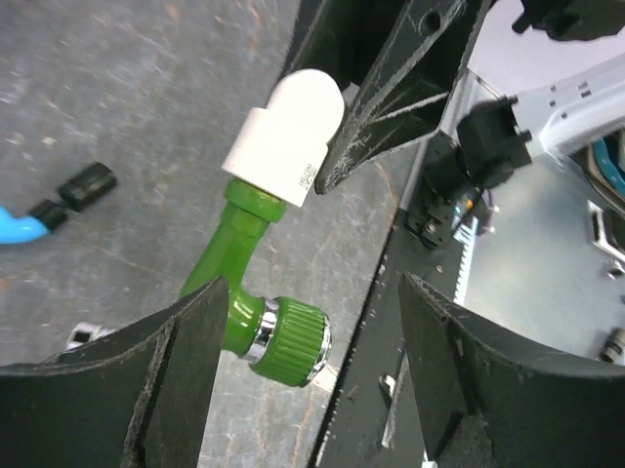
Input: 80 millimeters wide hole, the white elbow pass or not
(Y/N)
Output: Y
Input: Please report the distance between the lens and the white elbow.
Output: 146 millimeters
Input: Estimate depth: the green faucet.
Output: 157 millimeters
